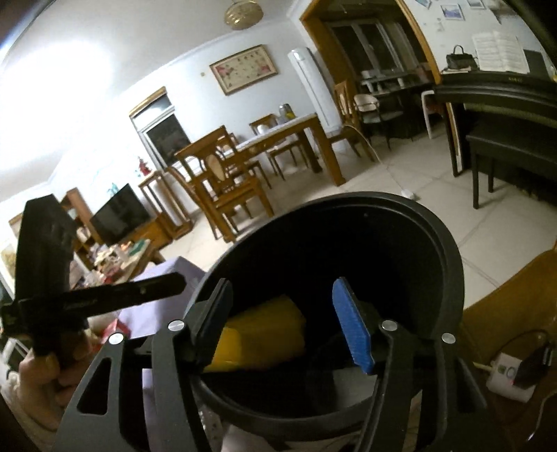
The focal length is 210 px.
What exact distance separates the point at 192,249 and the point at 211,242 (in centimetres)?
29.6

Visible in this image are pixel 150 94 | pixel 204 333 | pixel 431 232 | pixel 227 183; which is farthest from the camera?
pixel 150 94

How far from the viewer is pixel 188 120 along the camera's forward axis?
2.801m

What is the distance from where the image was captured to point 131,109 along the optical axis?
2406 mm

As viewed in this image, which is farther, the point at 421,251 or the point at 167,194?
the point at 167,194

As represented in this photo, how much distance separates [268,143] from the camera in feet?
5.802

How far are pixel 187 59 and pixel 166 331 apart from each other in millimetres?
3843

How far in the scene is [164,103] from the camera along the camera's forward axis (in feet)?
8.492

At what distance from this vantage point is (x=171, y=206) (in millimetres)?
2962

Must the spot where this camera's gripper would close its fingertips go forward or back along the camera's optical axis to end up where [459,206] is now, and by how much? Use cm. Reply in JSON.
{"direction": "forward", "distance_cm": 91.7}

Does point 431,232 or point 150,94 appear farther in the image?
point 150,94

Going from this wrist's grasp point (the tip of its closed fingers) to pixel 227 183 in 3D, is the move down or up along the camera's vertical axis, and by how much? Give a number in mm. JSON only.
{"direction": "up", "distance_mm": 413}

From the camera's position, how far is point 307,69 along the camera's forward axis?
249.7 cm

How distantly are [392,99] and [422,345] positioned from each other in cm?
302.6

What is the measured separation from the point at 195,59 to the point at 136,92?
3.541 feet

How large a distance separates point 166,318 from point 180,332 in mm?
216

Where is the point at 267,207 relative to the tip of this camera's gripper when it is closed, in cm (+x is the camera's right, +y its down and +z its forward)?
(-10.7, -24.0, 162.5)

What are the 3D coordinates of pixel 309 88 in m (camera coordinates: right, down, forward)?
(0.440, -2.189, 2.725)

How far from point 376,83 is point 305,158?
1898mm

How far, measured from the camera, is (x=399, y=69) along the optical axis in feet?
9.405

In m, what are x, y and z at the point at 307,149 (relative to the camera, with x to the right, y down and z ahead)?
(0.333, -1.030, 2.526)

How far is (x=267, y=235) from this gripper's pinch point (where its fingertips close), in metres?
0.152

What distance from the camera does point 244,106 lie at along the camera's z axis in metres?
2.919

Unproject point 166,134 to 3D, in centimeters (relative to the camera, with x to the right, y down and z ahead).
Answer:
(-182.9, -157.8, 284.9)

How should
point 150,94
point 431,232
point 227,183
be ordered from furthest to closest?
point 150,94, point 227,183, point 431,232

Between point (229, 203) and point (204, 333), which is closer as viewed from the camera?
point (204, 333)

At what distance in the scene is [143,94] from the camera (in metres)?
2.376
